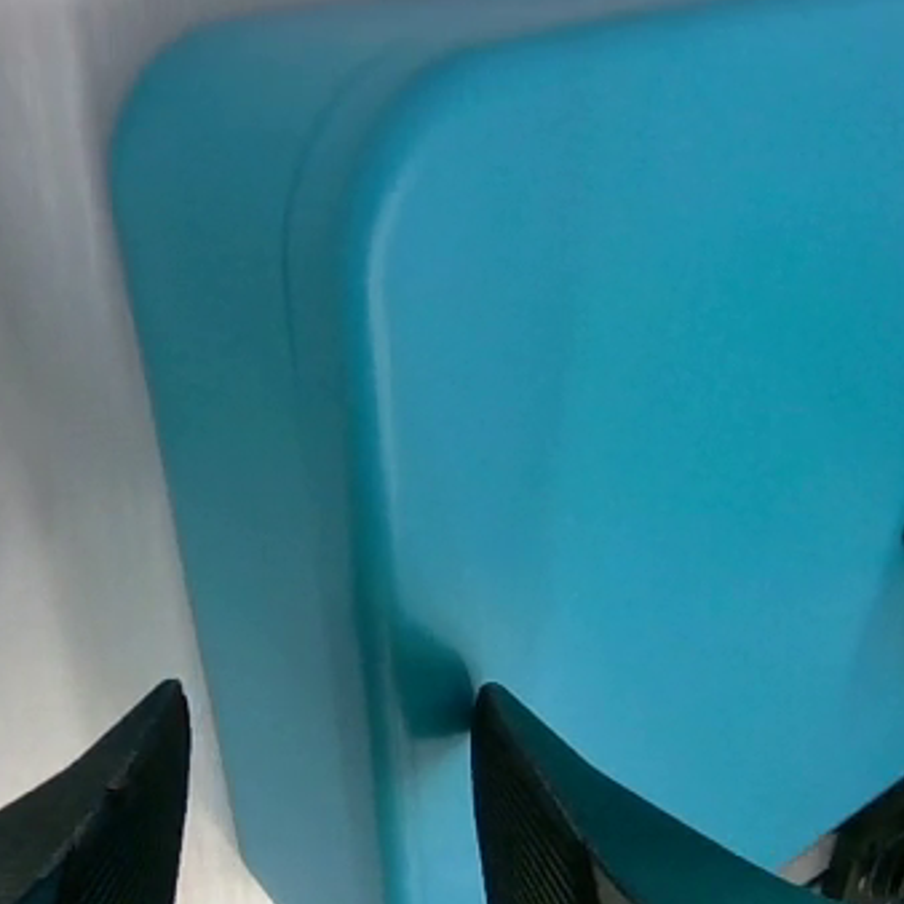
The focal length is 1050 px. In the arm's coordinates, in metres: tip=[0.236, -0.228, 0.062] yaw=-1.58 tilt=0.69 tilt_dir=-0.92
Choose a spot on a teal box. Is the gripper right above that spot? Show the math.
Teal box: pixel (581, 308)
Where the gripper would land: (326, 712)
Offset right in the picture: about 0.028 m
Offset up in the picture: about 0.056 m
Picture right, in the arm's axes = (cos(yaw), sin(yaw)) = (cos(-1.58), sin(-1.58)) = (-0.009, -1.000)
Picture up, in the arm's axes = (-sin(yaw), cos(yaw)) = (1.000, -0.009)
Move = offset right * picture right + offset up * picture up = 0.028 * (-0.009, -1.000) + 0.056 * (1.000, -0.009) = (0.056, -0.029) m
New position = tip + move = (0.236, -0.228) + (0.056, -0.029) = (0.292, -0.257) m
Distance to move = sqrt(0.056^2 + (-0.029)^2) = 0.063 m
Lined up (within 0.02 m)? 0.063 >= 0.02, so no
